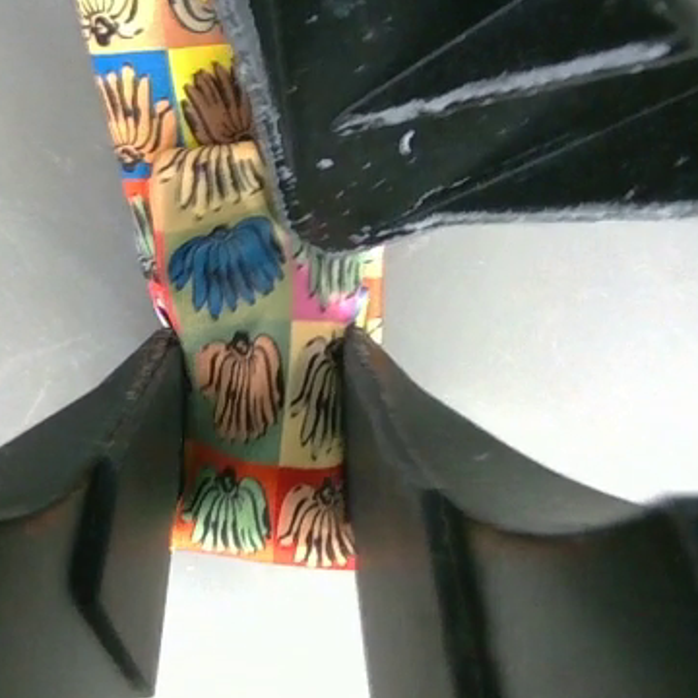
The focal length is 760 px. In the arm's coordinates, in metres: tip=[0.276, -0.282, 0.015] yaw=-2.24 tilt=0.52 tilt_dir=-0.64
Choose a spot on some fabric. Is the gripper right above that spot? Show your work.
Fabric: at (256, 303)
Going straight down, the gripper lands at: (261, 342)
Offset right in the image ≈ 0.001 m
Offset up in the image ≈ 0.017 m
Image right, in the arm's axes = (cos(yaw), sin(yaw)) = (cos(-2.24), sin(-2.24)) = (-0.620, -0.784)
Image up, in the arm's axes = (-sin(yaw), cos(yaw)) = (0.784, -0.620)
Move = offset right × image right + offset up × image up = 0.001 × (-0.620, -0.784) + 0.017 × (0.784, -0.620) = (0.013, -0.011) m
Target = tip + move = (0.276, -0.282) + (0.013, -0.011) = (0.289, -0.293) m
Distance to move = √(0.013² + (-0.011)²) = 0.017 m
Lined up (within 0.02 m)? 0.017 < 0.02, so yes
